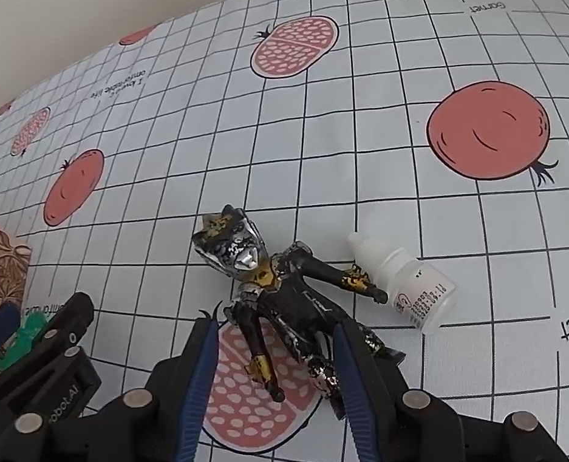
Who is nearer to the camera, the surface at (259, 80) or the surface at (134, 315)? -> The surface at (134, 315).
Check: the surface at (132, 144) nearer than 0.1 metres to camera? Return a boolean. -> False
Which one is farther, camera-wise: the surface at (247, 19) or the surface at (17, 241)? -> The surface at (247, 19).
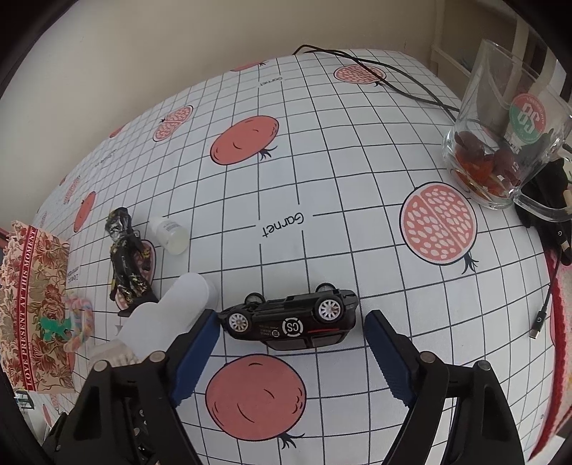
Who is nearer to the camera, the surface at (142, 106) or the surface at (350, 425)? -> The surface at (350, 425).
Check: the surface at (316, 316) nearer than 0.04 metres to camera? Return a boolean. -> False
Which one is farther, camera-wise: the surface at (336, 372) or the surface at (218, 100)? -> The surface at (218, 100).
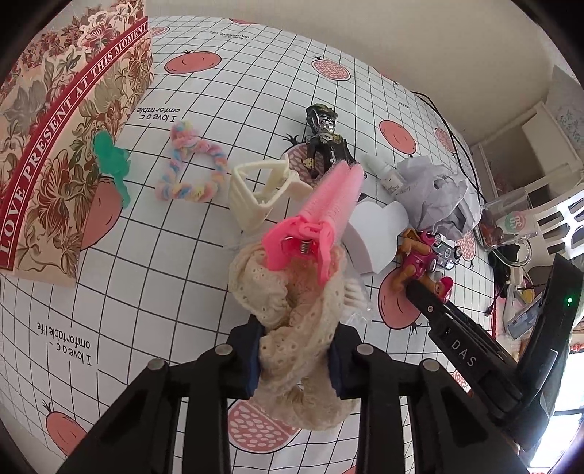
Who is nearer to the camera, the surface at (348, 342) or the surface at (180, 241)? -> The surface at (348, 342).
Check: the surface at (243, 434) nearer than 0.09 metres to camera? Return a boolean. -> False
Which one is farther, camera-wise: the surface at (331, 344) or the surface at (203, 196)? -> The surface at (203, 196).
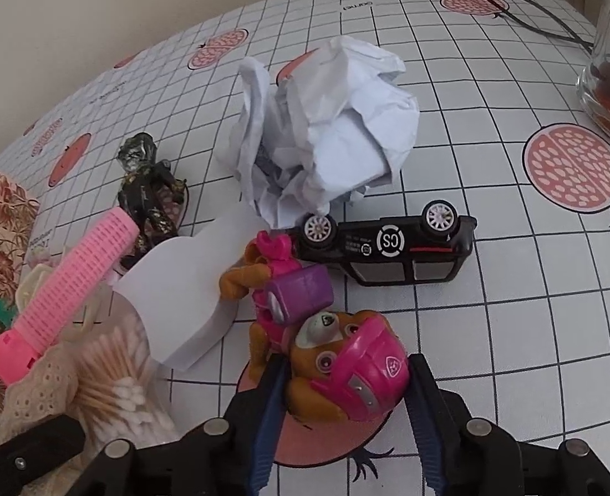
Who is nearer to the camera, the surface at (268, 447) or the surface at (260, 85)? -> The surface at (268, 447).
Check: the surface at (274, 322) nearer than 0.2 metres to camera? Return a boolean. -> True
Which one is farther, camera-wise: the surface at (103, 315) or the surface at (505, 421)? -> The surface at (103, 315).
